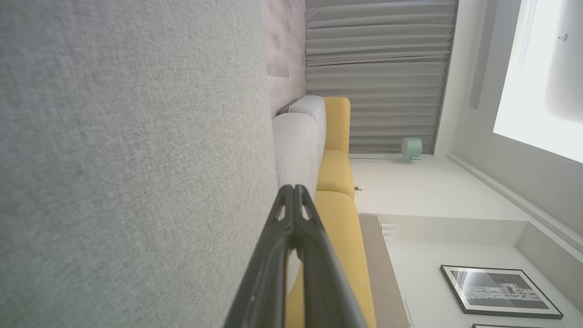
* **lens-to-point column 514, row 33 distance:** 7.3 feet
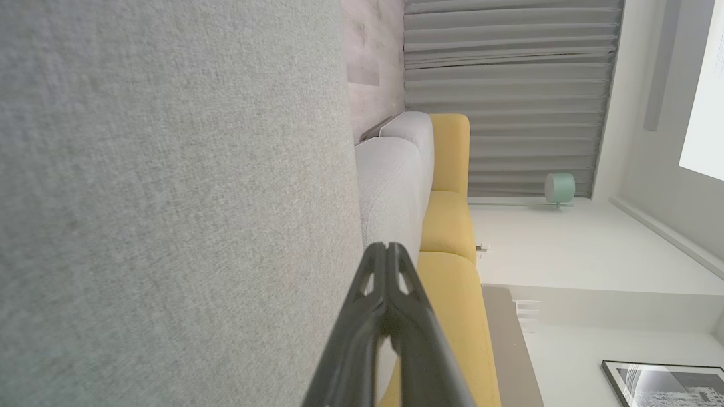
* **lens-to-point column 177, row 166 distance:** 0.4 feet
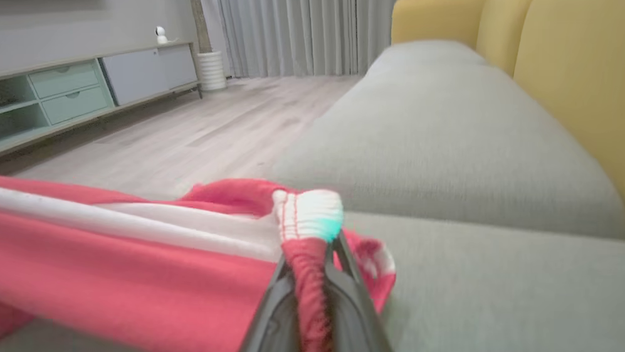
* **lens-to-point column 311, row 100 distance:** 8.3 feet
